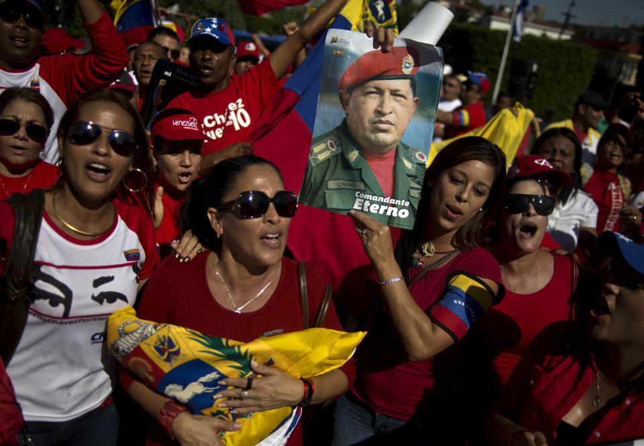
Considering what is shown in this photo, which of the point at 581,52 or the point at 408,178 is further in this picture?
the point at 581,52

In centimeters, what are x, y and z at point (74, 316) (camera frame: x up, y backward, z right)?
(-38, -198, -99)

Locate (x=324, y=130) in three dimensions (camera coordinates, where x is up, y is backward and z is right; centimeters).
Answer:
(43, -229, 1)

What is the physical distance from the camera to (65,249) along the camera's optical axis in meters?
1.95

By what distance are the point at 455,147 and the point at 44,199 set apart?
188 cm

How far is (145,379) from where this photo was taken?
1.90 m

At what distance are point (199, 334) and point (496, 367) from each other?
60.1 inches

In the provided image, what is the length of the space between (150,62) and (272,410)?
14.6 ft

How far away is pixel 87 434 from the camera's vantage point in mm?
2145

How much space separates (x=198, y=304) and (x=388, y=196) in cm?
96

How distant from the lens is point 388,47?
7.47 feet

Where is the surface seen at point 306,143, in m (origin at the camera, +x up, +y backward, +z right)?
(0.55, -3.43, -0.10)

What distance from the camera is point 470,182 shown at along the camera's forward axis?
2449 mm

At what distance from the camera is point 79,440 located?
83.7 inches

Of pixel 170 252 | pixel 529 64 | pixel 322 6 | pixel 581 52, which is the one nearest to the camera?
pixel 170 252

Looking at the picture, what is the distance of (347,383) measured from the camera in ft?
7.09

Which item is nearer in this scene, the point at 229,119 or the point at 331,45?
the point at 331,45

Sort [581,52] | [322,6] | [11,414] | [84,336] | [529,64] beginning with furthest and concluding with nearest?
[581,52] > [529,64] > [322,6] > [84,336] > [11,414]

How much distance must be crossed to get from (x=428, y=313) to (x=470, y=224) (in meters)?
0.59

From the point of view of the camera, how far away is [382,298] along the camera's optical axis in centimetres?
242

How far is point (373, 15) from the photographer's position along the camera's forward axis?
12.5 ft

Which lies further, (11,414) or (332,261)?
(332,261)

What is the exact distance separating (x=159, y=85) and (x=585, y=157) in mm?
4835
